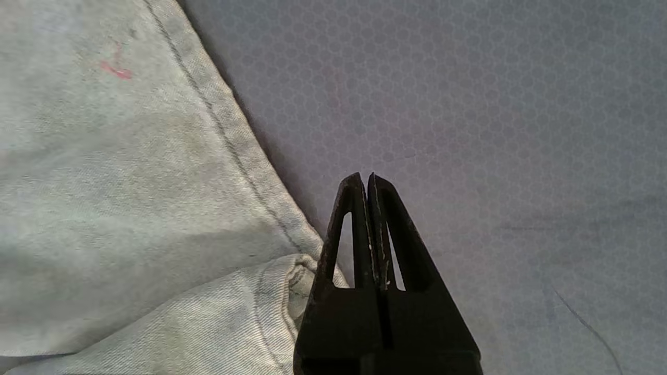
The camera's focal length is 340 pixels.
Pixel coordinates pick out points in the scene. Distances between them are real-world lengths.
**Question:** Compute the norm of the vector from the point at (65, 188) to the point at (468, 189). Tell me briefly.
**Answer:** They're about 232 mm apart.

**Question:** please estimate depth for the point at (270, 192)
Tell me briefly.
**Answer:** Roughly 195 mm.

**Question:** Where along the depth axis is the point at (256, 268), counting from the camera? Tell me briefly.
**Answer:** I'd estimate 190 mm.

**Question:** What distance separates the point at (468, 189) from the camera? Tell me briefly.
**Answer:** 199 mm from the camera.

